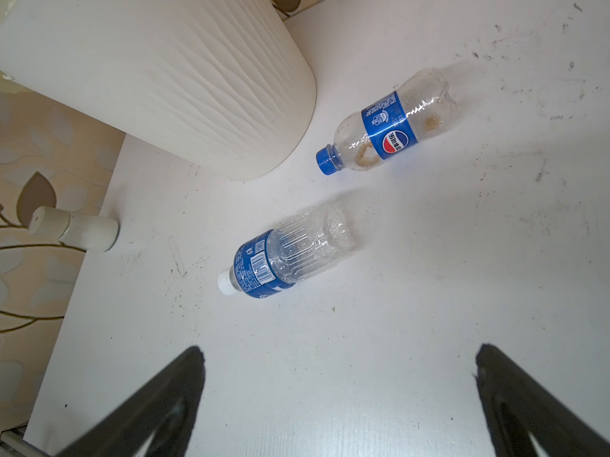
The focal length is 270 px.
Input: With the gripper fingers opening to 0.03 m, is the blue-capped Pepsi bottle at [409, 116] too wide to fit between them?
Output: yep
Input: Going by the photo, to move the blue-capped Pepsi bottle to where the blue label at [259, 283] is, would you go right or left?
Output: left
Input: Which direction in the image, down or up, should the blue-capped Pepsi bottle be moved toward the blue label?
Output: down
